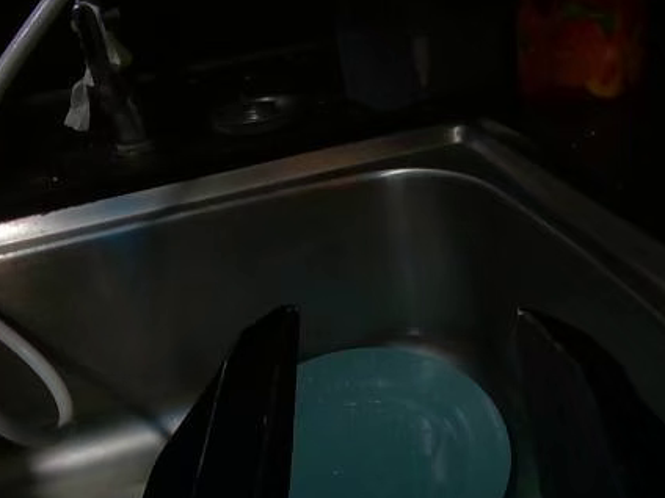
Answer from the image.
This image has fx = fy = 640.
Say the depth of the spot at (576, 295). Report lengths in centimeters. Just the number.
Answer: 35
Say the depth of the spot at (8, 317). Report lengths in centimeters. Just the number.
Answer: 47
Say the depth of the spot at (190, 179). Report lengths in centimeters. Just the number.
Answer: 49
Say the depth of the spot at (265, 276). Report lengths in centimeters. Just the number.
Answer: 50
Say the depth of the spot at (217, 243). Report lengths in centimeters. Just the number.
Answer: 48
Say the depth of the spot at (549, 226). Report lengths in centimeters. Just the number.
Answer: 37
